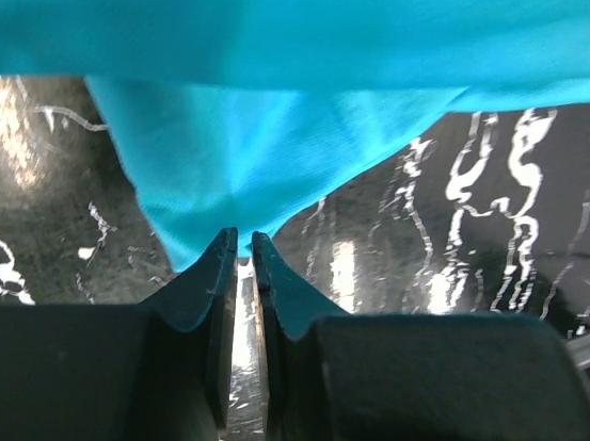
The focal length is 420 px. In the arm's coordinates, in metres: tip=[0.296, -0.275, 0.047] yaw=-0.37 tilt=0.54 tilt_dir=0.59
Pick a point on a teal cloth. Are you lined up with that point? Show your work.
Teal cloth: at (259, 63)
Where the gripper would land: (227, 214)
Gap right in the image ≈ 0.001 m
Gap up in the image ≈ 0.064 m
Image right, in the arm's axes = (cos(yaw), sin(yaw)) = (cos(-0.37), sin(-0.37)) = (0.932, -0.362)
Image up, in the arm's axes = (-sin(yaw), cos(yaw)) = (0.362, 0.932)
Move = gap right × image right + gap up × image up = 0.001 × (0.932, -0.362) + 0.064 × (0.362, 0.932) = (0.024, 0.059) m
Goal = tip + move = (0.296, -0.275) + (0.024, 0.059) = (0.320, -0.216) m
Distance to move = √(0.024² + 0.059²) = 0.064 m
Lined up (within 0.02 m)? 0.064 ≥ 0.02, so no
